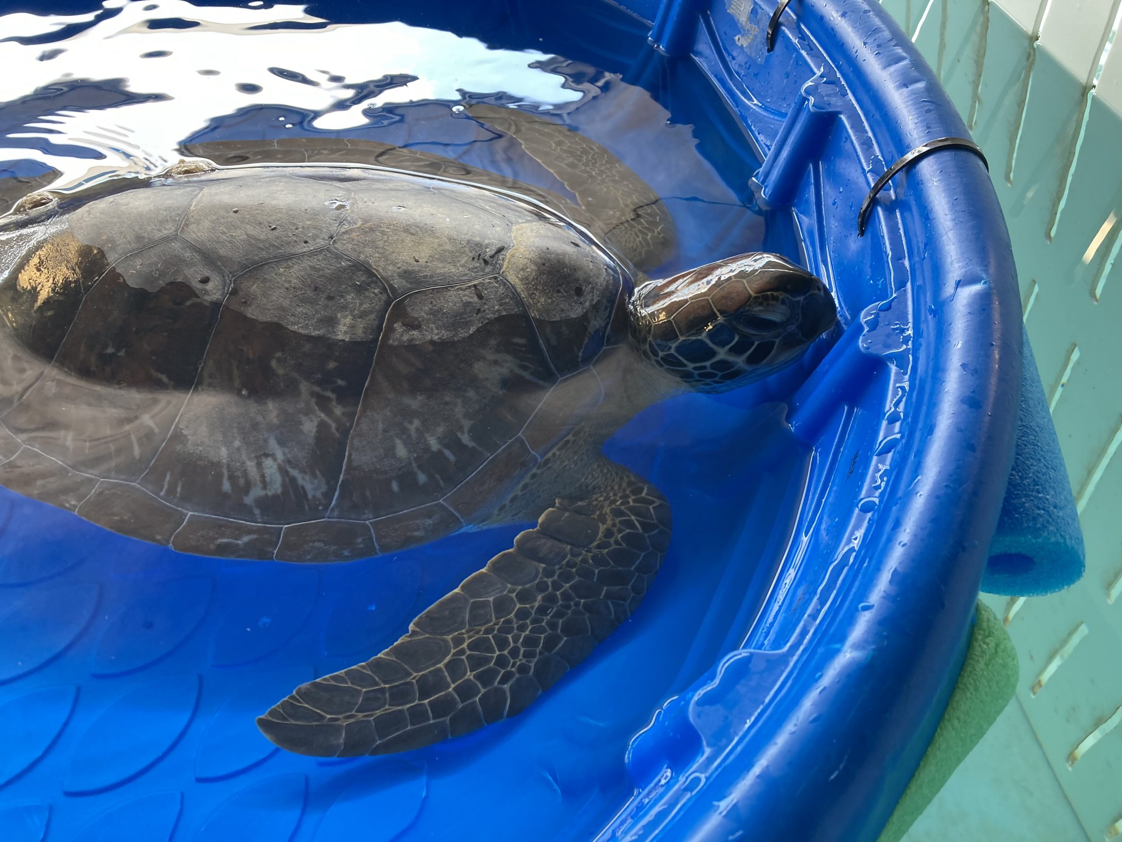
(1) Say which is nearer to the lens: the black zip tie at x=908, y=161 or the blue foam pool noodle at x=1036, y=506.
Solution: blue foam pool noodle
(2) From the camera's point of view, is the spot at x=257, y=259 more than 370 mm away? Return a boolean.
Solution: true
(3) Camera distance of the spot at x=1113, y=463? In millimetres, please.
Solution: 648
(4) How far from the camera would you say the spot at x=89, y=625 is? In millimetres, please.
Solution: 603
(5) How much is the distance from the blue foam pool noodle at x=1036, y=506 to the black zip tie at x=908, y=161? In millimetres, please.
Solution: 246
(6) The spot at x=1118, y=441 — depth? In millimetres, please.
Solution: 644
